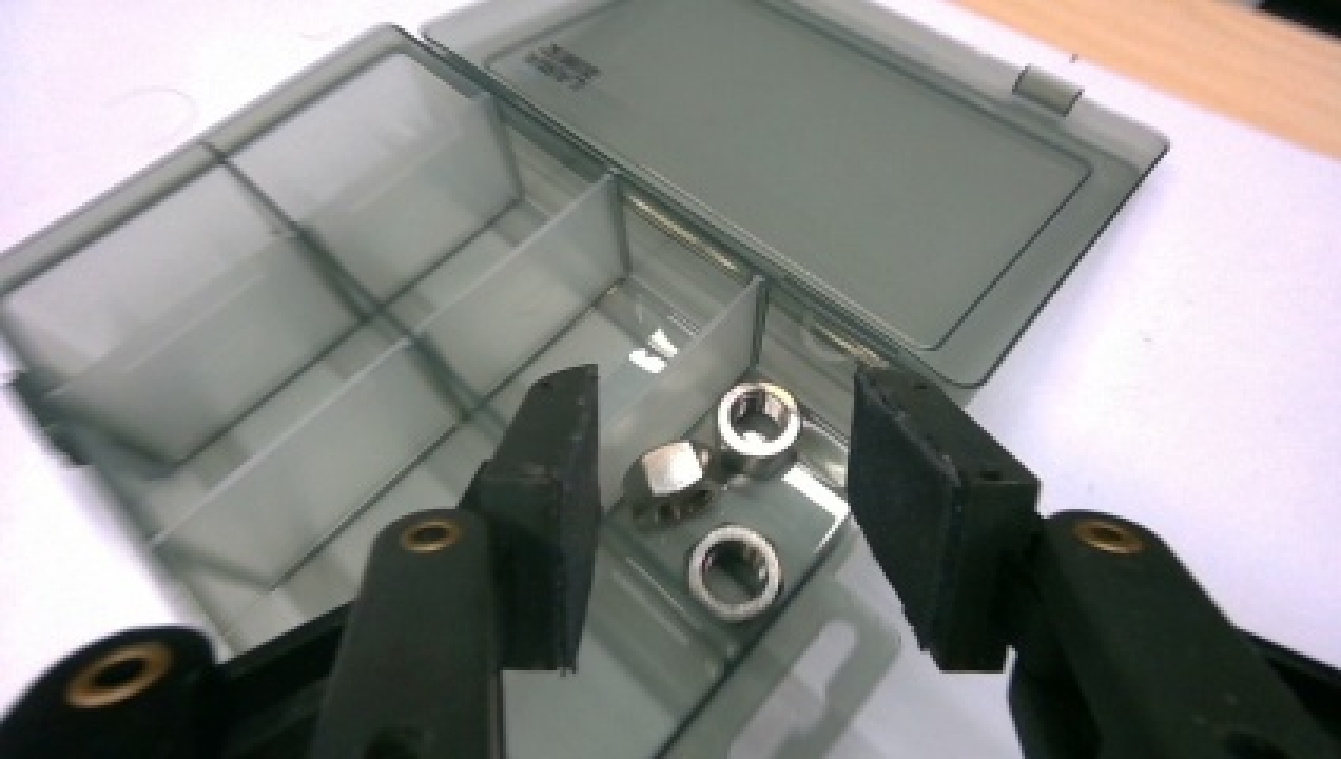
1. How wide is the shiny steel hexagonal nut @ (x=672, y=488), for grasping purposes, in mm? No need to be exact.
Somewhere near 21 mm.
